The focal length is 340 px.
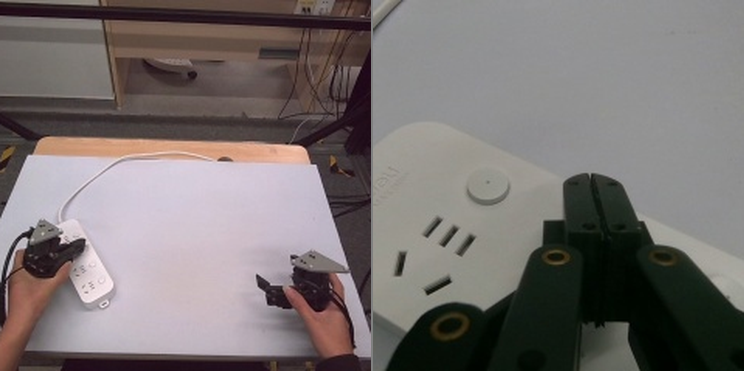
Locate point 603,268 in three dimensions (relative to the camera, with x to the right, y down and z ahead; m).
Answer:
(0.011, 0.019, 0.078)

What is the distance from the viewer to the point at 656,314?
62 mm

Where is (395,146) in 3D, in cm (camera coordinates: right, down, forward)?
(-6.0, -1.5, 12.3)

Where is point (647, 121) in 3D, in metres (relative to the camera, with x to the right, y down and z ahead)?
(0.050, -0.036, 0.189)

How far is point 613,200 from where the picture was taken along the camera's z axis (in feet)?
0.295

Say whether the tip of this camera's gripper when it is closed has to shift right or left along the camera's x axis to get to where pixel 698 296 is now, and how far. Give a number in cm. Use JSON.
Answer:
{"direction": "right", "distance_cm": 1.6}

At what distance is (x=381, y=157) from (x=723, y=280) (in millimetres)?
122

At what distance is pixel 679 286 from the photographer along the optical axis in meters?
0.063

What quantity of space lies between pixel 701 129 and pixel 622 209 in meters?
0.128

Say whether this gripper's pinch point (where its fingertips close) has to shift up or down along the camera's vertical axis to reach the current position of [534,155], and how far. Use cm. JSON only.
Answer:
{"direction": "up", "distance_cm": 2.3}

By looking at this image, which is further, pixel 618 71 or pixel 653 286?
pixel 618 71

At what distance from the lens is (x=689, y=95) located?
20.7 centimetres

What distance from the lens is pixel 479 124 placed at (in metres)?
0.176

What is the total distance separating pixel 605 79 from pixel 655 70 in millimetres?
36

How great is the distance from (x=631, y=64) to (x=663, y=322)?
0.633 feet

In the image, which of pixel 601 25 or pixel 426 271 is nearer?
pixel 426 271

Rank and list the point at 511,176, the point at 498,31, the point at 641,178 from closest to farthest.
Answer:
the point at 511,176 < the point at 641,178 < the point at 498,31

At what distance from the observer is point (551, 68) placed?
0.686 feet

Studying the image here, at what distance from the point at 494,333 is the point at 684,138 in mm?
157

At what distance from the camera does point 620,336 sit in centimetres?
8.2

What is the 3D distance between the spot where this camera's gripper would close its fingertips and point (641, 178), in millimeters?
62

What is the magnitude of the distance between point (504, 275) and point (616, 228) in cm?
3.9

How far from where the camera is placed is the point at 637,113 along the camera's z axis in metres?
0.193

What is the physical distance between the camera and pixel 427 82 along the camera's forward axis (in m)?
0.191

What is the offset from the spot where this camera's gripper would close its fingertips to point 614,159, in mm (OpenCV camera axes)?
(20, -20, 57)

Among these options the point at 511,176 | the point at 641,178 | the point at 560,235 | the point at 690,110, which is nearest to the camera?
the point at 560,235
